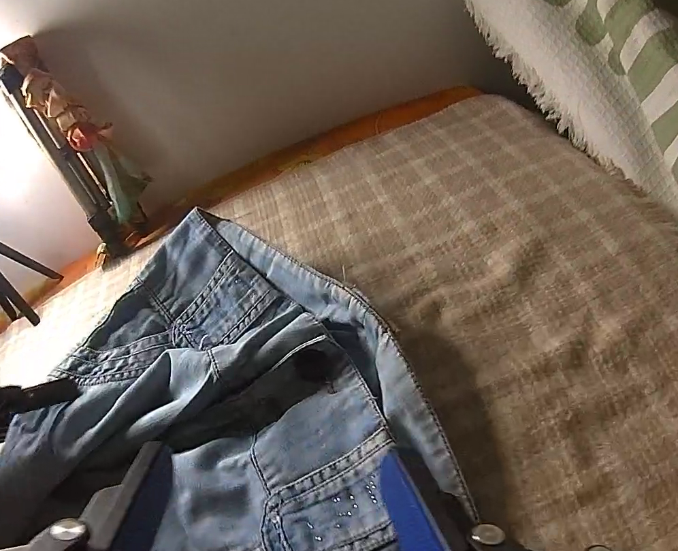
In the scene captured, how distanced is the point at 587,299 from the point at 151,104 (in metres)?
0.501

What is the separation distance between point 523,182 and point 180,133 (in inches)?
15.94

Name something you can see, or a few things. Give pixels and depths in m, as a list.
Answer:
- plaid bed cover [572, 344]: 0.216 m

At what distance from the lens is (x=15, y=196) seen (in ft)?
1.559

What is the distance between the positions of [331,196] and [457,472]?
0.273 m

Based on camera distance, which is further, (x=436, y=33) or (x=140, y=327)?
(x=436, y=33)

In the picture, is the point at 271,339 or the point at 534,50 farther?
the point at 534,50

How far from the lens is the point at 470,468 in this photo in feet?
0.621

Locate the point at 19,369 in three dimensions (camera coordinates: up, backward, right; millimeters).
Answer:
(-101, -384, -376)

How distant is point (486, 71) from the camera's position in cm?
49.7

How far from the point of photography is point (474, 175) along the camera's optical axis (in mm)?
342

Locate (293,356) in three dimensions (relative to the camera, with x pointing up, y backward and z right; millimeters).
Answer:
(-50, -255, -28)

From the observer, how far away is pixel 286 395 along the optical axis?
247 millimetres

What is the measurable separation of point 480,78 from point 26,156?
2.041ft

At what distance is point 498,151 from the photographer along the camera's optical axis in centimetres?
35.4

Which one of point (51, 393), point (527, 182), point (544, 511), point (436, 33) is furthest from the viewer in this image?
point (436, 33)

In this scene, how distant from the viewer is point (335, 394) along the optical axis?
9.27 inches

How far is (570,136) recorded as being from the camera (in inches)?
13.00
